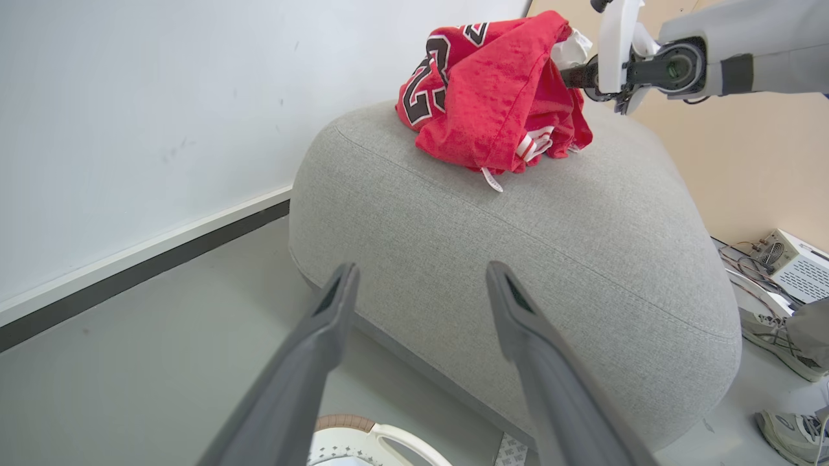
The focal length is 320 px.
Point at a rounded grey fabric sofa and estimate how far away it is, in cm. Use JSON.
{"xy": [519, 246], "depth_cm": 32.2}
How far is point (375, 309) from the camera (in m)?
0.420
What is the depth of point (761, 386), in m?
0.733
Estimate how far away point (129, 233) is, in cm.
45.8
